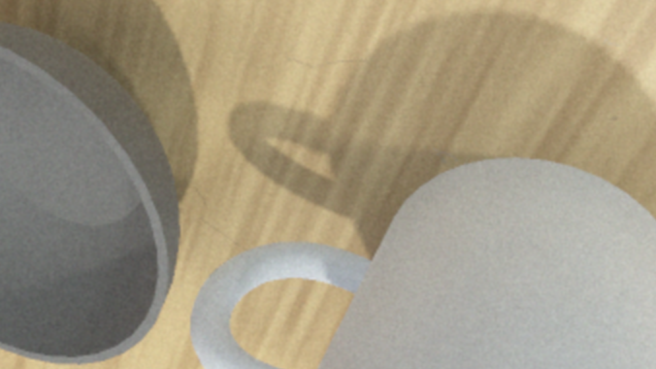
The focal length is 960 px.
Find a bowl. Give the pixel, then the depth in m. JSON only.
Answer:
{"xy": [6, 185], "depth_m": 0.307}

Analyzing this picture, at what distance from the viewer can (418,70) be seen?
0.244 metres

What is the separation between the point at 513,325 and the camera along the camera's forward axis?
0.638ft

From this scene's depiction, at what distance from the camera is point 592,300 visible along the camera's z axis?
207mm

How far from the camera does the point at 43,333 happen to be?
0.967 ft

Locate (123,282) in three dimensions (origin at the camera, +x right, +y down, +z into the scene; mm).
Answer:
(-63, 30, 293)

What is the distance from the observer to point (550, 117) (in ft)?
0.784

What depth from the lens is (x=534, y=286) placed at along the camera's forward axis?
0.672 feet

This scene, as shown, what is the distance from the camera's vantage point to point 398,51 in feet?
0.797

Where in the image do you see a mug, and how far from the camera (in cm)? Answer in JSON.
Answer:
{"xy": [486, 317], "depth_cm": 19.6}

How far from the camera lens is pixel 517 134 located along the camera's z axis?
0.244 m
